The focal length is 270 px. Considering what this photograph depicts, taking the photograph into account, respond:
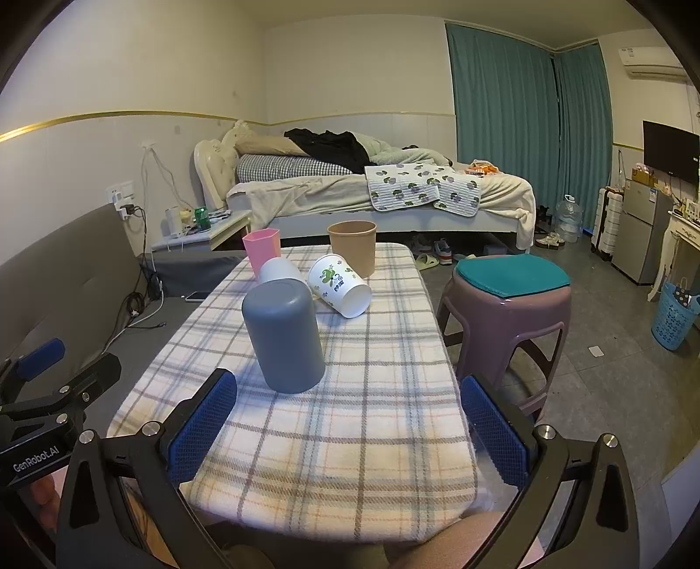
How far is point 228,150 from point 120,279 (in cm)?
126.1

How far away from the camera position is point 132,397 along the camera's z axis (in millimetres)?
238

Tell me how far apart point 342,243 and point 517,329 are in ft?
1.262

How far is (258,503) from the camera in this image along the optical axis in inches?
6.04

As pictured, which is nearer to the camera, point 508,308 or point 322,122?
point 508,308

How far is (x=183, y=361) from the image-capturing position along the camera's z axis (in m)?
0.302

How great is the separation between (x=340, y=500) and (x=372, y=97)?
10.259ft

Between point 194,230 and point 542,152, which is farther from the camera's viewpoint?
point 542,152

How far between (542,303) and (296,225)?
1345 millimetres

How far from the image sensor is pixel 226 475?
0.174 metres

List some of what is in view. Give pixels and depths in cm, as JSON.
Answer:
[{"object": "brown cup", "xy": [352, 247], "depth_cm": 44.8}, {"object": "printed paper cup", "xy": [339, 285], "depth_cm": 35.3}, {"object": "plaid-covered table", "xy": [350, 416], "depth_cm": 23.1}, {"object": "white cup", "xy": [280, 270], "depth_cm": 36.5}, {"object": "purple stool", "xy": [503, 315], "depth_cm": 46.7}, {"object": "pink cup", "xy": [260, 251], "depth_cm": 44.4}]

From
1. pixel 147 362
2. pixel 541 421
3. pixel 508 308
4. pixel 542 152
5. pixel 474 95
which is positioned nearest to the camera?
pixel 508 308

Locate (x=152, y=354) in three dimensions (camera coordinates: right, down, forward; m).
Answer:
(-0.558, 0.171, 0.602)

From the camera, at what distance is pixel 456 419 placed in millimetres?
213

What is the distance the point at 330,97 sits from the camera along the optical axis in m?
2.330

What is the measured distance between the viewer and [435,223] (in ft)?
4.834

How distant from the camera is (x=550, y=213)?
2571 millimetres

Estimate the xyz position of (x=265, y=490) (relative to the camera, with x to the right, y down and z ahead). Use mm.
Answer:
(-67, 156, 165)
